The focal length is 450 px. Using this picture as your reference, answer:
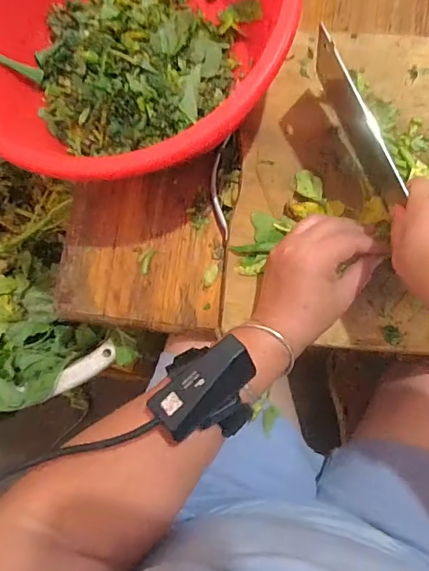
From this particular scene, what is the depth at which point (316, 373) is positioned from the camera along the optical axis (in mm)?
876

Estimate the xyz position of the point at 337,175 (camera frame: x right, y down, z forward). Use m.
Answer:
(0.115, -0.103, 0.401)

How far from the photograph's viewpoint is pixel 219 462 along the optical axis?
45.2 centimetres

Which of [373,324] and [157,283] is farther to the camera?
[157,283]

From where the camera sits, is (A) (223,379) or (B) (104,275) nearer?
(A) (223,379)

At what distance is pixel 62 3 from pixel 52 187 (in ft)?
0.831

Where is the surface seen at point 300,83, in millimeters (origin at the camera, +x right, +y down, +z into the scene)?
(85, -199, 420)

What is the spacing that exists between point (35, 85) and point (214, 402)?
1.177 feet

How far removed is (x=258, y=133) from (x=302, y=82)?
2.79 inches

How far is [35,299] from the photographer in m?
0.620

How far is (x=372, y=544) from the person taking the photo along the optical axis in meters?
0.338

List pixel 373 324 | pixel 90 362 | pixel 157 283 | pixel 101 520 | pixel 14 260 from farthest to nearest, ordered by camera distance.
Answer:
pixel 14 260, pixel 90 362, pixel 157 283, pixel 373 324, pixel 101 520

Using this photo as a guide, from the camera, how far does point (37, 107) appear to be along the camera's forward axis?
449 mm

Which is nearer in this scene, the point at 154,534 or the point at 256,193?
the point at 154,534

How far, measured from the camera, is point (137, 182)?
1.478 ft

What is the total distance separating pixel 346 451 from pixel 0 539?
1.053ft

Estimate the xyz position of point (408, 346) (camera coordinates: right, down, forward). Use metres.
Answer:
(0.173, 0.054, 0.380)

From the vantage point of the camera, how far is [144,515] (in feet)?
0.979

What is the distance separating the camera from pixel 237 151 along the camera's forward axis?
424 millimetres

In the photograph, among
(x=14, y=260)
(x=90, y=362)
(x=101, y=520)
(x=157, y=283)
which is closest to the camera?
(x=101, y=520)

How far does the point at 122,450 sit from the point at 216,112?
0.235 m

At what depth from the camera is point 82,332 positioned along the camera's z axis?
22.38 inches

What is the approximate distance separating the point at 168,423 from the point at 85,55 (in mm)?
316
